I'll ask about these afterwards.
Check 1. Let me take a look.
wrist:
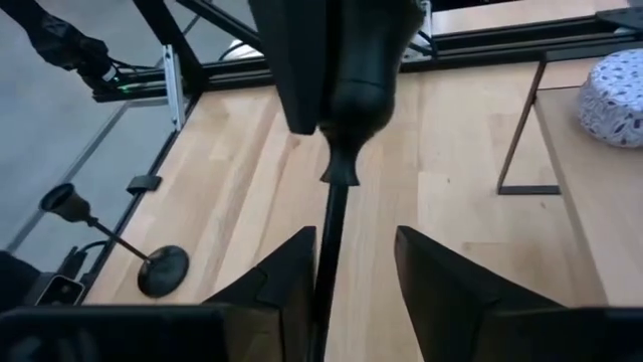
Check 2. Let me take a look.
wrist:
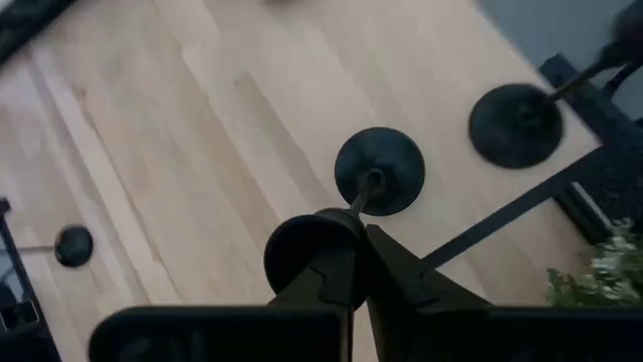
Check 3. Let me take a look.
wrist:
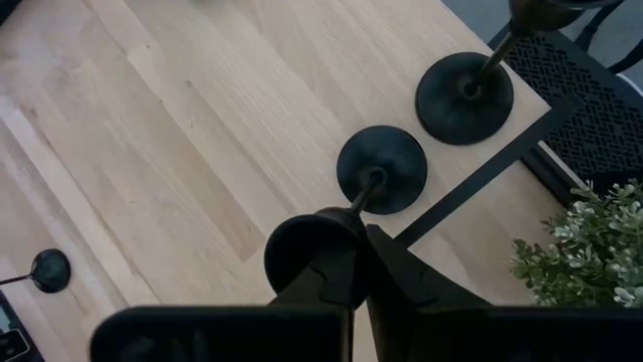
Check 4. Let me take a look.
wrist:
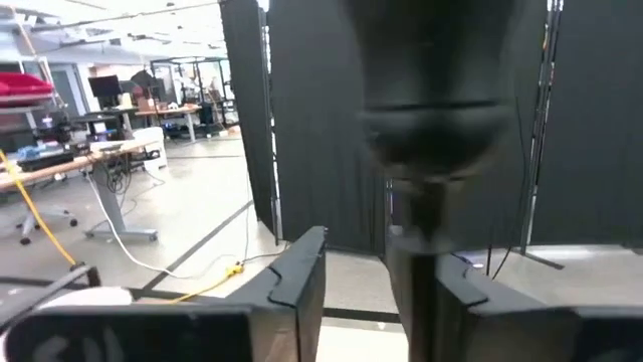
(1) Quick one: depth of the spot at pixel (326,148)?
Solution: 2003 millimeters
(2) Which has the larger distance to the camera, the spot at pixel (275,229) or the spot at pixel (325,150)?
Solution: the spot at pixel (275,229)
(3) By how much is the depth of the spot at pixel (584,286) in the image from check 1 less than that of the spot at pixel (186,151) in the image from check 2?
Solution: 190 millimeters
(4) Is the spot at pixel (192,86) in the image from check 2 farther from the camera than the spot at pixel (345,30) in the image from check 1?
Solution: yes
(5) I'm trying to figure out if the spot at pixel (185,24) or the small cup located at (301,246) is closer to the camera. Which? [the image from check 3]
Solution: the small cup located at (301,246)
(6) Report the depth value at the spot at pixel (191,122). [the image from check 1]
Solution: 615 millimeters
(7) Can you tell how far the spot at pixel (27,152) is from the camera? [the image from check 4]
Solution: 2220 millimeters
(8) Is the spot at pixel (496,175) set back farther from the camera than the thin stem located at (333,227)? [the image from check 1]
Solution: yes
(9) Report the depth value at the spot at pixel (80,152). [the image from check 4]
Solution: 2252 millimeters
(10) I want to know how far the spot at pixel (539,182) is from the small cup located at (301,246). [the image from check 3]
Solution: 364 millimeters
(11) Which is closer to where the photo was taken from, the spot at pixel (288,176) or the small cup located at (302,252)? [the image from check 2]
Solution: the small cup located at (302,252)
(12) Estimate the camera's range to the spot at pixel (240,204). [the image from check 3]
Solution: 443 millimeters
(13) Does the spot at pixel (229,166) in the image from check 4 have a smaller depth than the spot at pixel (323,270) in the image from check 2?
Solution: no
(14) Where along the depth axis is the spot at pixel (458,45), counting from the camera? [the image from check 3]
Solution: 244 millimeters
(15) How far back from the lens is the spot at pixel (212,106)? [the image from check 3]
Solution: 289 millimeters
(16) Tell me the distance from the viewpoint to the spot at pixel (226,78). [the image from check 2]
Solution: 489 millimeters
